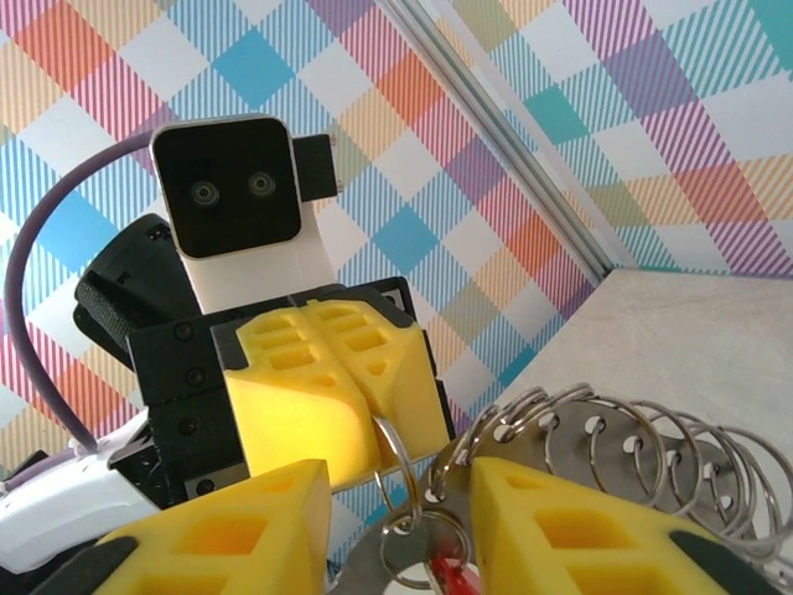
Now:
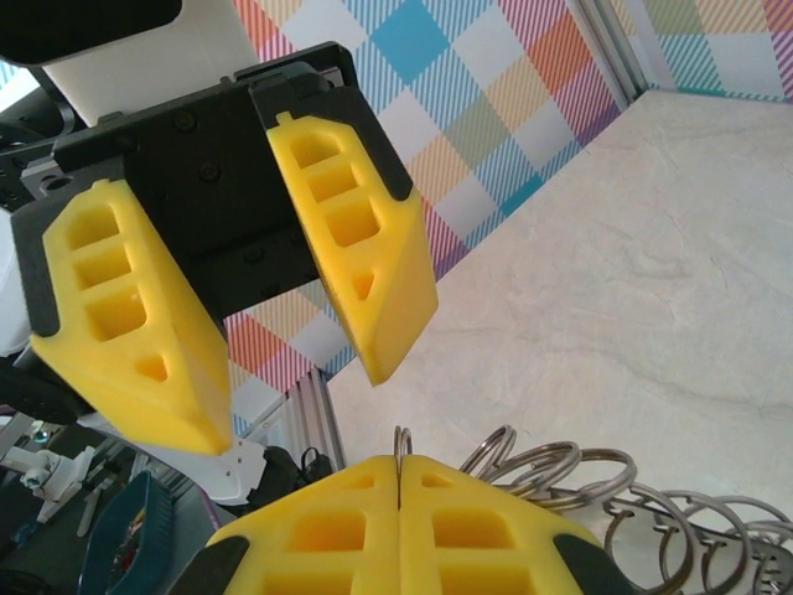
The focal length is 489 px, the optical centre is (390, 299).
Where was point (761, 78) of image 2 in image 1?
[707, 257]
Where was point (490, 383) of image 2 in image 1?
hidden
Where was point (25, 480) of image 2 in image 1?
out of view
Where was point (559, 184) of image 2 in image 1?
[551, 353]
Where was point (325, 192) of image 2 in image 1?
moved
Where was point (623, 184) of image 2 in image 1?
[610, 350]
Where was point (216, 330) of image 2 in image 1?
moved
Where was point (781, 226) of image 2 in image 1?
[762, 380]
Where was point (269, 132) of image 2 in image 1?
moved
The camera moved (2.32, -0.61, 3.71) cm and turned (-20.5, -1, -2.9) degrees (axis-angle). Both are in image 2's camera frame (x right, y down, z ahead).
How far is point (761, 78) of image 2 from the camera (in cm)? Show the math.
Match in image 1: (707, 257)
Lens distortion: small
With the camera's turn undone = (707, 257) rotated by (20.5, 1, 2.9) degrees = (758, 84)
Shift in y = 84 - 78 = 6 px, too small to triangulate
Estimated depth ≈ 59.4 cm
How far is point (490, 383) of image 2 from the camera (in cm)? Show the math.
Match in image 1: hidden, so can't triangulate
Estimated depth ≈ 59.8 cm
